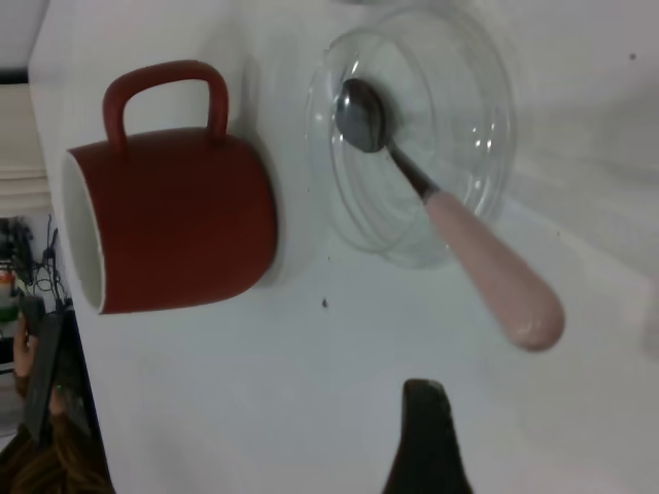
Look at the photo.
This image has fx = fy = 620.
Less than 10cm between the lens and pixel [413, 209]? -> no
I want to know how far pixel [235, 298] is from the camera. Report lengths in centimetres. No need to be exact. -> 39cm
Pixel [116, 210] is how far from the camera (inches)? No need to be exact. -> 11in
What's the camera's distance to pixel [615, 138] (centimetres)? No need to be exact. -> 16cm
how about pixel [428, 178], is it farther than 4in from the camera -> yes
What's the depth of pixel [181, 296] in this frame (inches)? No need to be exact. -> 12in
